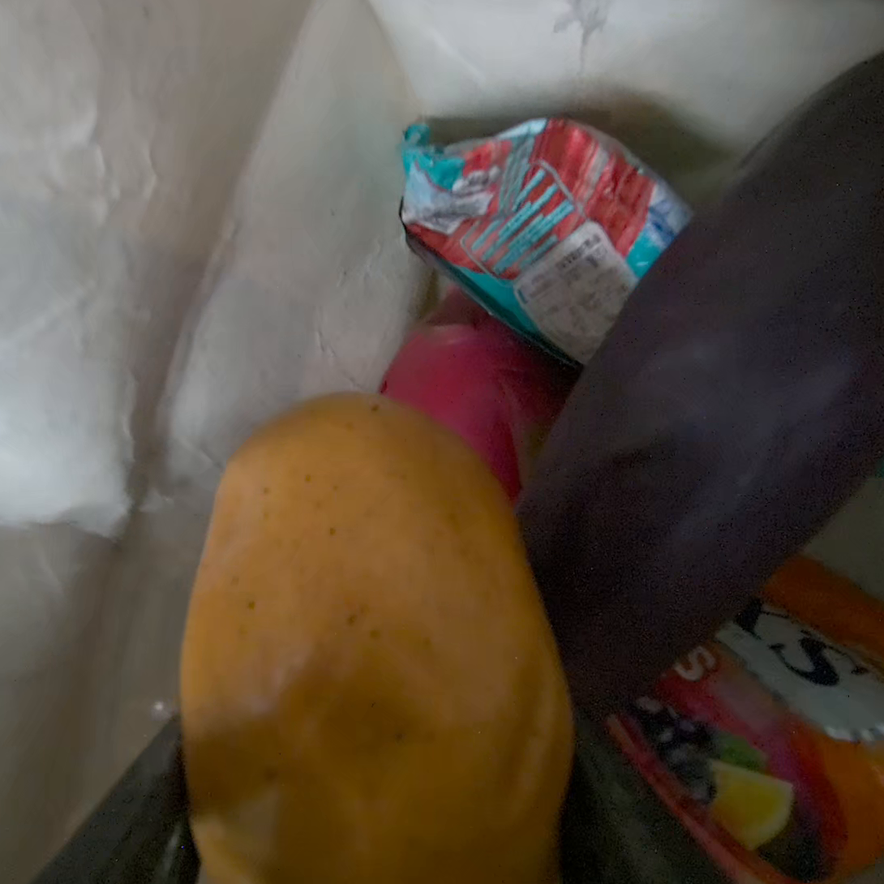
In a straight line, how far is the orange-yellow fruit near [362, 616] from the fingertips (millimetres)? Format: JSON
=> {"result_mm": 37}
